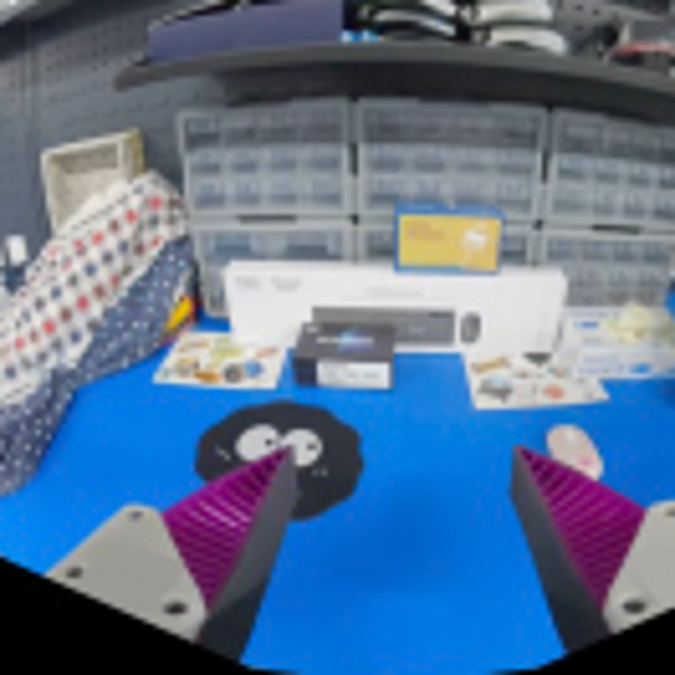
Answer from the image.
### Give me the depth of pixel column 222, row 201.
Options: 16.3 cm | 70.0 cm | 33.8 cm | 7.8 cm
70.0 cm

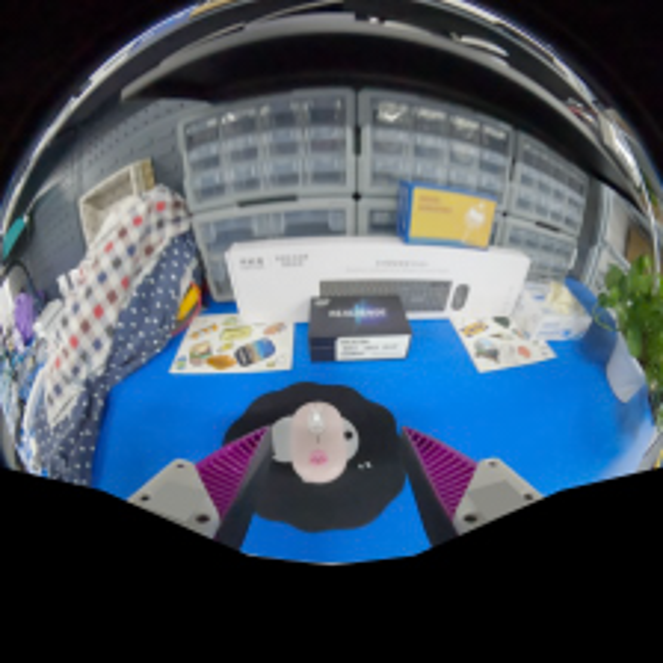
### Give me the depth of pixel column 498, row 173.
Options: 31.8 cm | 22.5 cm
31.8 cm

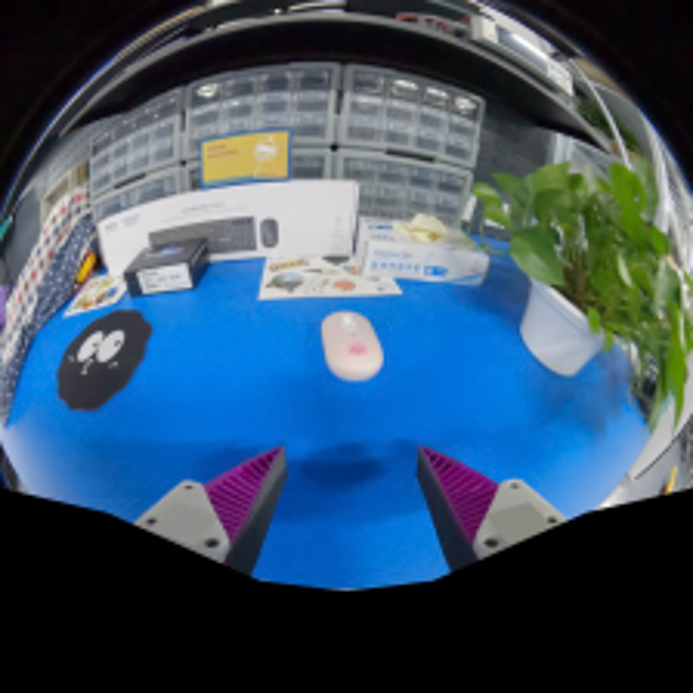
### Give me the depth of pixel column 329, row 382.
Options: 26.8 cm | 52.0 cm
26.8 cm

